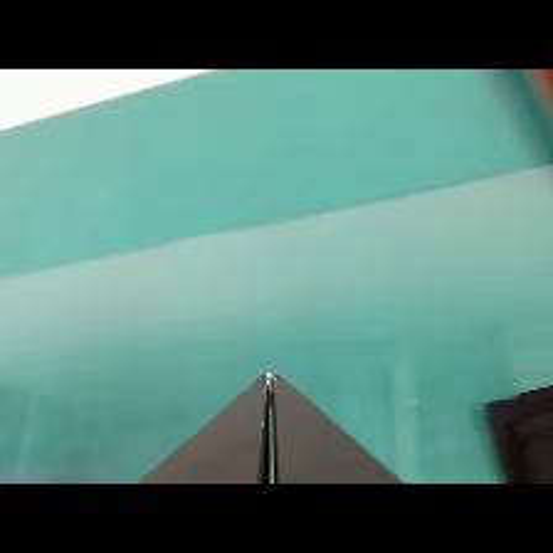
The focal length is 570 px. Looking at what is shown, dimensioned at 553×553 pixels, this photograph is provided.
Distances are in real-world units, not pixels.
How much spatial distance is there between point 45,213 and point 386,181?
437 millimetres

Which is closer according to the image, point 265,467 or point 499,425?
point 265,467

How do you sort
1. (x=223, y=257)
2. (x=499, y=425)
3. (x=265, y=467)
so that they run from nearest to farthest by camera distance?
(x=265, y=467) < (x=499, y=425) < (x=223, y=257)

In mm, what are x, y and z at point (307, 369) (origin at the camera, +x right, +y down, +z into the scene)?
(71, 66, 601)

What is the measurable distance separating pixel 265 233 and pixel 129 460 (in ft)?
1.03

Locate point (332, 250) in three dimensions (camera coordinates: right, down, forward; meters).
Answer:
(0.108, -0.066, 0.662)

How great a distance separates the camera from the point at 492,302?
57.1 centimetres

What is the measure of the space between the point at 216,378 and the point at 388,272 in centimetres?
22.5

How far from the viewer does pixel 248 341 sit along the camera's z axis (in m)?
0.64

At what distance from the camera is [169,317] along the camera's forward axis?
2.272 ft

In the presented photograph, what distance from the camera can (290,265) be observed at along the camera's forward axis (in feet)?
2.20

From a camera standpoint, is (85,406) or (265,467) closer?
(265,467)

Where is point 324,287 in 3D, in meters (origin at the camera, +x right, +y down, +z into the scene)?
(0.096, -0.022, 0.641)

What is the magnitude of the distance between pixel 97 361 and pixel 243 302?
0.641ft

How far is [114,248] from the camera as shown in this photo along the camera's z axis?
76.9 centimetres

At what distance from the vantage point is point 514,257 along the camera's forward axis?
0.59 m

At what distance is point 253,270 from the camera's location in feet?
2.25

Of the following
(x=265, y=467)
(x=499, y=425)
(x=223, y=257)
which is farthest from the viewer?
(x=223, y=257)

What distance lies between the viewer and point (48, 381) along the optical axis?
708 millimetres

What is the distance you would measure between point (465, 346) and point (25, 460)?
1.651 ft

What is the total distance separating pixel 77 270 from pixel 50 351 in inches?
4.79

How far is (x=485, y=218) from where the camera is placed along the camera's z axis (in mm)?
618
